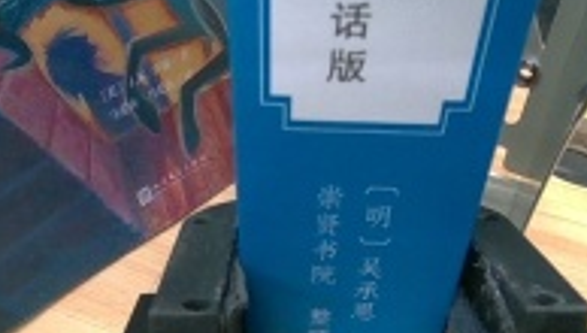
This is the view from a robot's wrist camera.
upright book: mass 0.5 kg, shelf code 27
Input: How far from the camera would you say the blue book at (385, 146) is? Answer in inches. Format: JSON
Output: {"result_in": 2.7}
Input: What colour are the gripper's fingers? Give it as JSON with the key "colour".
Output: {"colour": "black"}
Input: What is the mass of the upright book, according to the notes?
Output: The upright book's mass is given as 0.5 kg.
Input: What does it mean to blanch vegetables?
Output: Boil briefly, then cool in ice water.
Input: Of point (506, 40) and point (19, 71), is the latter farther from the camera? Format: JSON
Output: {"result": true}
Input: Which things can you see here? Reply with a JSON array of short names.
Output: ["book spine", "illustrated book cover", "black gripper fingers", "wood-look surface", "grey object"]
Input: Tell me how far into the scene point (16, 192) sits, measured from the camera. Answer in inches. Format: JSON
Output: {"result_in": 6.9}
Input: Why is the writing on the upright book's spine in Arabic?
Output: It isn't; it's in Chinese characters.
